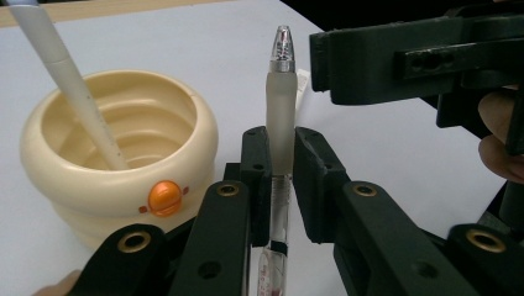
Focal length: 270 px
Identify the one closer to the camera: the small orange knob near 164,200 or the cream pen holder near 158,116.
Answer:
the small orange knob
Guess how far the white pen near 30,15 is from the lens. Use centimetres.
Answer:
about 11.5 cm
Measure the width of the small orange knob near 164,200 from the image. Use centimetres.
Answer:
about 1.5 cm
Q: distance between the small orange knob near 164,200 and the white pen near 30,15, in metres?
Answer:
about 0.100 m
